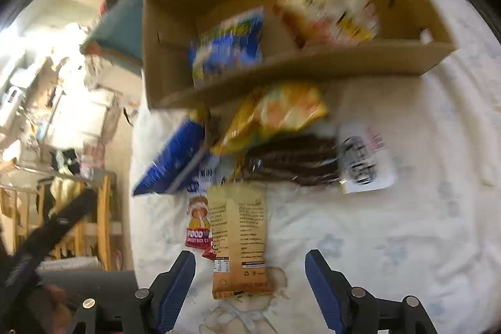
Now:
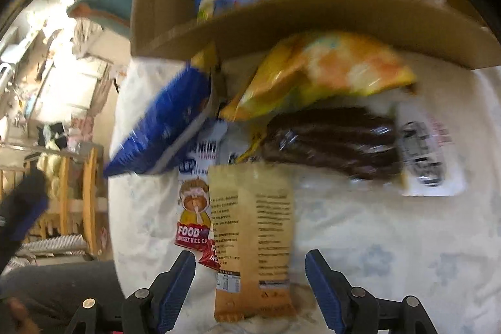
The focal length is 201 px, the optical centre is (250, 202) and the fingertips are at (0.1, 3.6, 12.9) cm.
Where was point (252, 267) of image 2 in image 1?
[237, 253]
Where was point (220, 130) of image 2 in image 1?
[215, 160]
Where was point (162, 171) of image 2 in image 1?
[175, 191]
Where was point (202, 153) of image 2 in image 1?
[203, 177]
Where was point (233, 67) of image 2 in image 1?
[223, 109]
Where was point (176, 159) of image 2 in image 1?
[184, 183]
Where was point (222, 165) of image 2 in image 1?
[217, 185]
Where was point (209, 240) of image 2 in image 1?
[209, 238]
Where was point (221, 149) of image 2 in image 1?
[216, 173]
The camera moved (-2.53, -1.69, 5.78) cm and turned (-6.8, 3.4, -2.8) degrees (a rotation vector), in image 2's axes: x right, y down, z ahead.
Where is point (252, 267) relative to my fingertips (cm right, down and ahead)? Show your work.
Same point in image 1: (237, 253)
Lens distortion: small
With the camera's turn undone = (237, 253) rotated by (6.8, -3.4, 2.8) degrees = (224, 227)
Shift in y = 227 - 267 = -40 px
Pixels from centre = 227 - 202 = 25 px
Depth = (focal length * move down - pixels from centre * move ahead) / shift = (201 * (-1.69) - 25 * 5.78) / (-40) = (-339.69 - 144.5) / (-40) = -484.19 / (-40) = 12.1 cm
Right of the camera ~ 0.1 cm
Down from the camera ~ 4.1 cm
Offset = (right, down, depth) - fingertips = (0.1, 4.1, 12.1) - (0.1, 3.6, 12.9) = (0.0, 0.5, -0.8) cm
If I closed now, would that point be between the fingertips? yes
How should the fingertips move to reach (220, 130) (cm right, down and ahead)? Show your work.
Same point in image 1: (215, 160)
Lens distortion: small
With the camera's turn undone = (215, 160) rotated by (6.8, -3.4, 2.8) degrees = (204, 132)
Shift in x = 204 - 220 = -16 px
Pixels from centre = 204 - 250 = -46 px
Depth = (focal length * move right - pixels from centre * move ahead) / shift = (201 * (-2.53) - (-46) * 5.78) / (-16) = (-508.53 - (-265.88)) / (-16) = -242.65 / (-16) = 15.2 cm
Right of the camera ~ -2.4 cm
Down from the camera ~ -5.8 cm
Offset = (right, down, depth) - fingertips = (-2.4, -5.8, 15.2) - (0.1, 3.6, 12.9) = (-2.5, -9.4, 2.3) cm
If I closed now, would that point be between the fingertips? no
